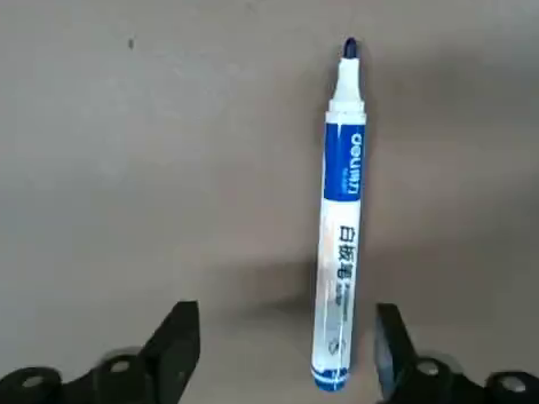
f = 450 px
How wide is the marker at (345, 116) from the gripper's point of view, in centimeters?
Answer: Around 1.4 cm, I'd say.
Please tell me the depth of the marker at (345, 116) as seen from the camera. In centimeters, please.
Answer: It's about 15.5 cm away.
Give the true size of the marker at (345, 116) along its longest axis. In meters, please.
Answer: Maybe 0.137 m.
